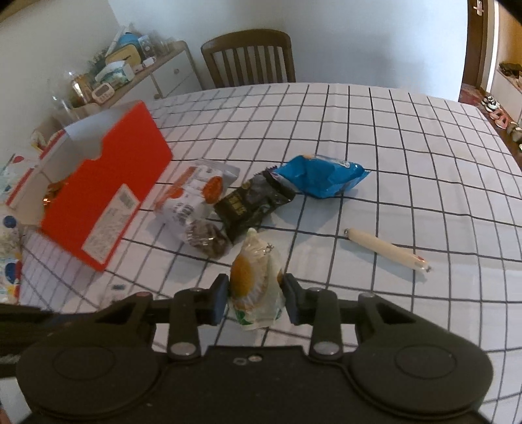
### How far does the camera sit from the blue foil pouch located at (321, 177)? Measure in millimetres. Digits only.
209

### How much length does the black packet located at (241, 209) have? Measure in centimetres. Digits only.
6.7

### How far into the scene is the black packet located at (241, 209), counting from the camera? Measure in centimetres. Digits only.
22.3

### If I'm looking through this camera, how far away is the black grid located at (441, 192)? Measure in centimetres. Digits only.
20.8

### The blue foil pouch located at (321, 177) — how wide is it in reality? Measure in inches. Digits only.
1.6

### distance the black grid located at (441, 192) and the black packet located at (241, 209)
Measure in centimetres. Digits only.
21.7

